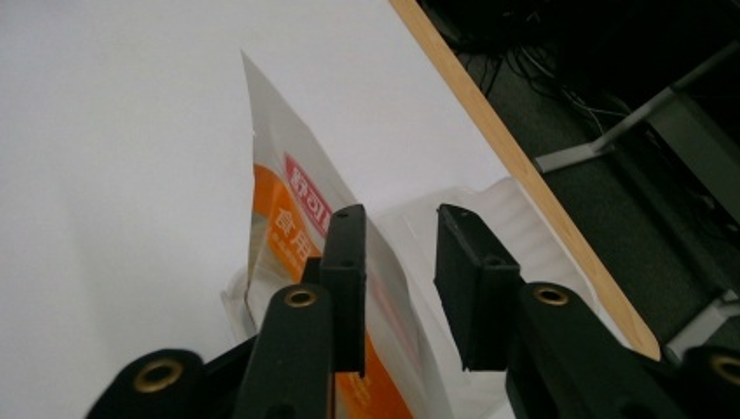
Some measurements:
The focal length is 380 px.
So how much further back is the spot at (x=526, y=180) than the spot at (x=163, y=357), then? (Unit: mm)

421 millimetres

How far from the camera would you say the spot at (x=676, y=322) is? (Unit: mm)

1411 millimetres

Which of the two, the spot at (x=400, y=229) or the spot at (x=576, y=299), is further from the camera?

The spot at (x=400, y=229)

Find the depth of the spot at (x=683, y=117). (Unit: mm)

1375 millimetres

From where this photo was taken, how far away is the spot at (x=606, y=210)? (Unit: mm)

1567 millimetres

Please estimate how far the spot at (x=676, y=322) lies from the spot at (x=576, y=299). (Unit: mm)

1792 millimetres

